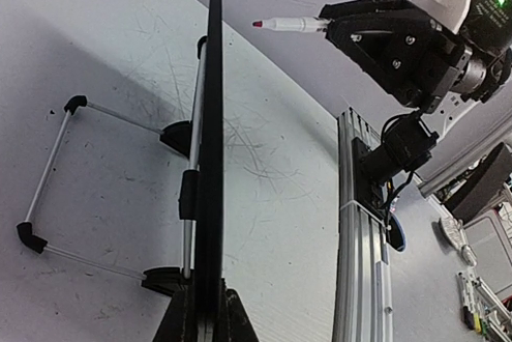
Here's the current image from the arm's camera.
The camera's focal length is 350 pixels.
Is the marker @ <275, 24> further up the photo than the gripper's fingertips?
yes
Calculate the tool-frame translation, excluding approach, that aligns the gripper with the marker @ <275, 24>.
4.1 cm to the right, 5.1 cm up
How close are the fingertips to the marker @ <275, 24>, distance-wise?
16.9 cm
